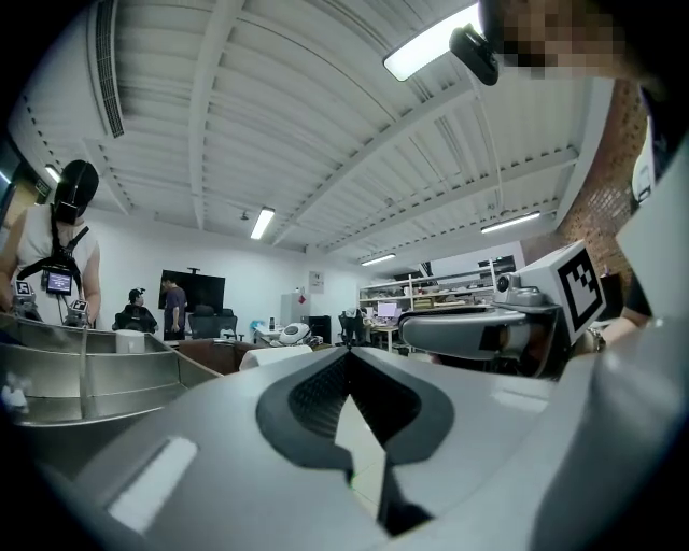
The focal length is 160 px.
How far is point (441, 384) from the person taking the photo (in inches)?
2.33
